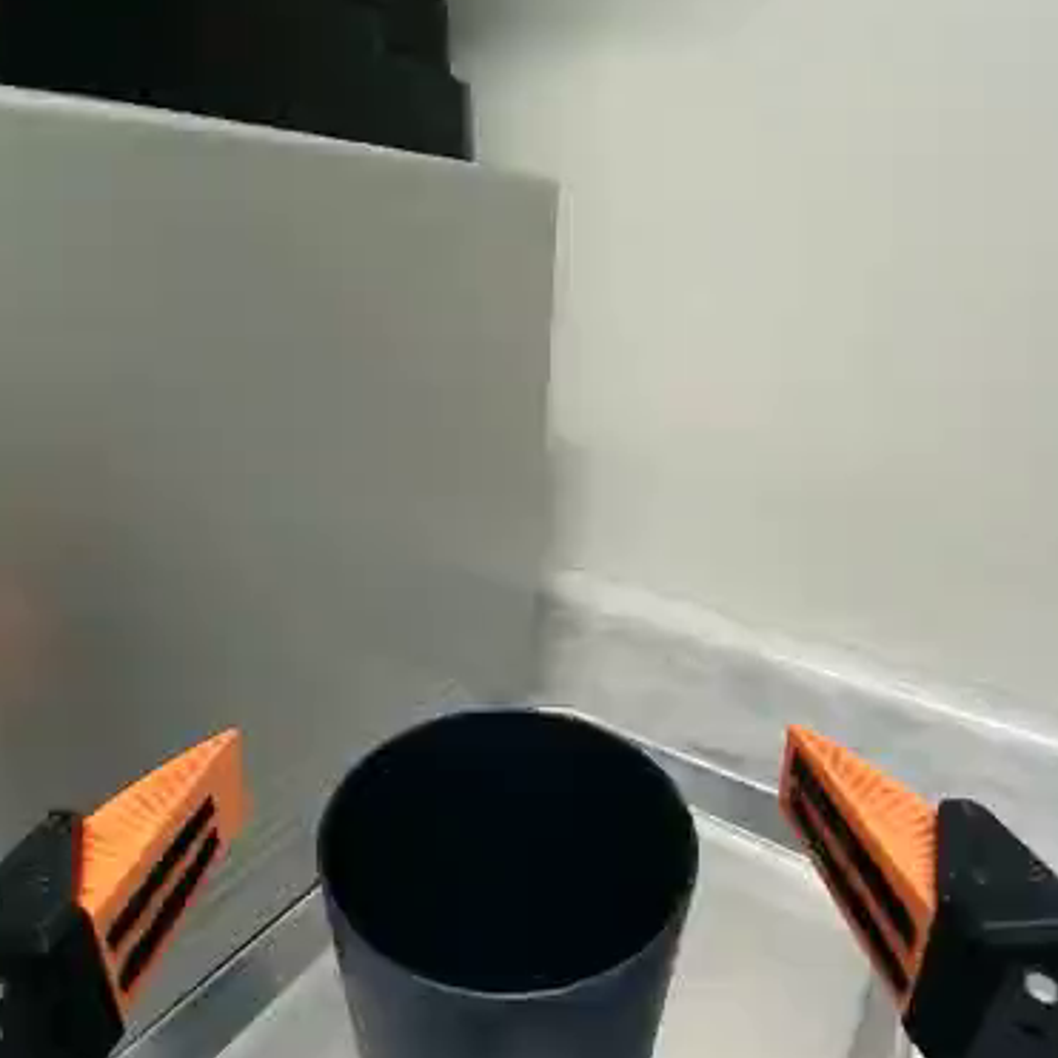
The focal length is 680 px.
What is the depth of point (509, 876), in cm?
21.9
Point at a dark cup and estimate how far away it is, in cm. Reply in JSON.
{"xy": [503, 851], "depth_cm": 21.6}
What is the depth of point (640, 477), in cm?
42.1
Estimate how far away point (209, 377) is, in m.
0.203
